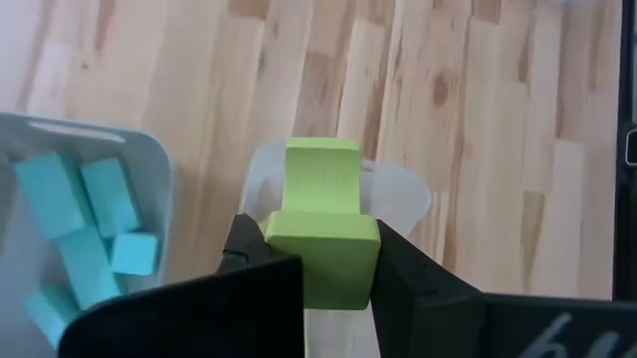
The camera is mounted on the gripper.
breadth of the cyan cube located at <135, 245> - 3.4 cm.
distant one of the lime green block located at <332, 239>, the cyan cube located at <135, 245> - The cyan cube.
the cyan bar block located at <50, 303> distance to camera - 23.1 cm.
